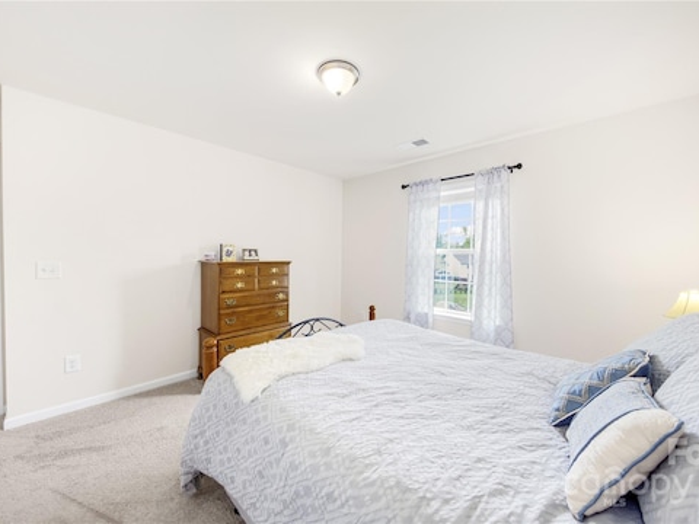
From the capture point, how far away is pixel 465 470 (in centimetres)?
91

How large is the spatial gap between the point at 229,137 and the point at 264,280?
1505 mm

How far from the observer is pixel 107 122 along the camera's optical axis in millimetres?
2793

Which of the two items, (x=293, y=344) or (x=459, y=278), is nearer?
(x=293, y=344)

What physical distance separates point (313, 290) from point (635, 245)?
3.52 metres

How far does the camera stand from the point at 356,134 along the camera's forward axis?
10.3 ft

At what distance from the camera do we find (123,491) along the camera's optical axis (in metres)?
1.73

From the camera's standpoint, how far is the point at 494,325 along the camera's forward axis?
10.9 feet

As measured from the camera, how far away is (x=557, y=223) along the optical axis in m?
3.01

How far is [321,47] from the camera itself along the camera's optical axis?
1.85 metres

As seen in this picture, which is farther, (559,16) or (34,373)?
(34,373)

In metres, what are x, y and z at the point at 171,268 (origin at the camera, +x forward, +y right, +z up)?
(3.23, -1.77, -0.07)

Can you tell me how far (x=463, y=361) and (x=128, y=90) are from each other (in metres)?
2.97

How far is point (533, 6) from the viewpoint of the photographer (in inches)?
60.4

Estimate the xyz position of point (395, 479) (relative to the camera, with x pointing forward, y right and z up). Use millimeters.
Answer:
(905, 130, -612)

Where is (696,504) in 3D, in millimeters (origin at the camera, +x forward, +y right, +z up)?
(623, 679, -474)

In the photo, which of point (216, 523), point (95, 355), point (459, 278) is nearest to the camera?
point (216, 523)

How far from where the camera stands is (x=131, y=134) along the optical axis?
294 cm

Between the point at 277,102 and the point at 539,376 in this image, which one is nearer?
the point at 539,376

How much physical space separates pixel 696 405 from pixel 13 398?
374 cm

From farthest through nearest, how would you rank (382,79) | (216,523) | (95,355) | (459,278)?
1. (459,278)
2. (95,355)
3. (382,79)
4. (216,523)

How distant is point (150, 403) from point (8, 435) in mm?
840

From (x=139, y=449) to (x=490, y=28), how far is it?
3256mm
